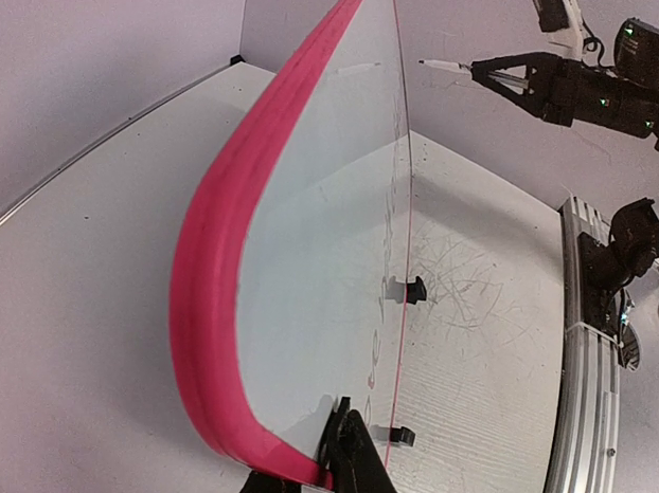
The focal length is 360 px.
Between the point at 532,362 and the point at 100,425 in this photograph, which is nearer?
the point at 100,425

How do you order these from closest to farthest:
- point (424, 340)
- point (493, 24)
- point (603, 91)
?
point (603, 91) < point (424, 340) < point (493, 24)

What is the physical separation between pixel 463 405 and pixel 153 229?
15.18 inches

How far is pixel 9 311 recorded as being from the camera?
0.879ft

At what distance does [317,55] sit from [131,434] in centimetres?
31.2

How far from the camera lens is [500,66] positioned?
0.977 ft

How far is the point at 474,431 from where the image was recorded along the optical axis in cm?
31.2

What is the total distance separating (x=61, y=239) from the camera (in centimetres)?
33.5

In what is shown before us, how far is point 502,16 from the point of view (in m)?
0.449

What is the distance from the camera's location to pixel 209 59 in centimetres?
62.0

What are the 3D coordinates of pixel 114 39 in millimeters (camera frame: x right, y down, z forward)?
(-309, -300, 398)

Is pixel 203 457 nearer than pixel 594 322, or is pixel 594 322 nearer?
pixel 203 457

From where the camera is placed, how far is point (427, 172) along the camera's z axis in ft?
1.809

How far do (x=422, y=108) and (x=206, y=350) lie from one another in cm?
66.5

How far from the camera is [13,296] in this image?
0.279 m

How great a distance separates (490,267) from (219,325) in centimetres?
47.1

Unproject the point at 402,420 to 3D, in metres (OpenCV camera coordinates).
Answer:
(0.069, 0.163, 0.308)

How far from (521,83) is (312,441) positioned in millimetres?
360

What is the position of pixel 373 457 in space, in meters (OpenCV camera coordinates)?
(0.010, 0.045, 0.067)

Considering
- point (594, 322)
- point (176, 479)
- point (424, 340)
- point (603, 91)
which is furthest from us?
point (594, 322)

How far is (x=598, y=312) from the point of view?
42.7cm

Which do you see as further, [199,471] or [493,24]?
[493,24]

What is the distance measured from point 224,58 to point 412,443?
0.745 metres
